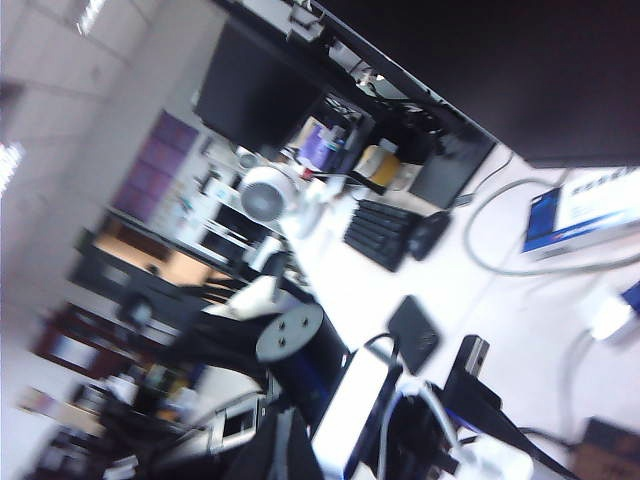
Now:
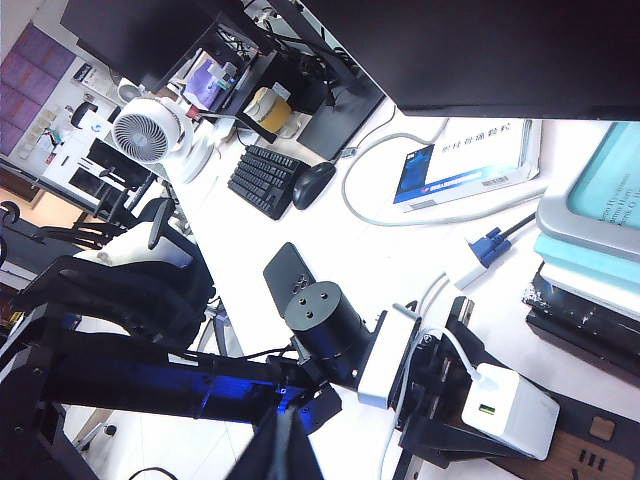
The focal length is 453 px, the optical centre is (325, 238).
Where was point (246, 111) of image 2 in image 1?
[357, 169]
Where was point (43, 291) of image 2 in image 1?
[185, 346]
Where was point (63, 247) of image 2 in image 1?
[196, 303]
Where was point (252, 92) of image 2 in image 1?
[361, 151]
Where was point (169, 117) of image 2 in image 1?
[285, 180]
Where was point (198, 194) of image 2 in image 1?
[314, 248]
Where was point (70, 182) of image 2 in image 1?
[198, 242]
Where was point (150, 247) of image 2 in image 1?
[273, 300]
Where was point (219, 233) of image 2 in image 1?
[338, 286]
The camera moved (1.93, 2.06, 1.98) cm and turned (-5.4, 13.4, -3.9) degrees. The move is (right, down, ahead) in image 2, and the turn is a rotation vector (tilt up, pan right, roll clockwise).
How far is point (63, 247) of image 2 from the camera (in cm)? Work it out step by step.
Match in image 1: (196, 303)
Lens distortion: small
Corrected for the turn = (196, 303) rotated by (5.4, -13.4, 3.9) degrees = (69, 251)
Disparity in x = 69 − 63 = 6 px, too small to triangulate
Estimated depth ≈ 307.2 cm
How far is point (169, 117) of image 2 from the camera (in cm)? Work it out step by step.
Match in image 1: (285, 180)
Lens distortion: small
Corrected for the turn = (285, 180) rotated by (5.4, -13.4, 3.9) degrees = (178, 125)
Disparity in x = 178 − 169 = 9 px, too small to triangulate
Estimated depth ≈ 155.0 cm
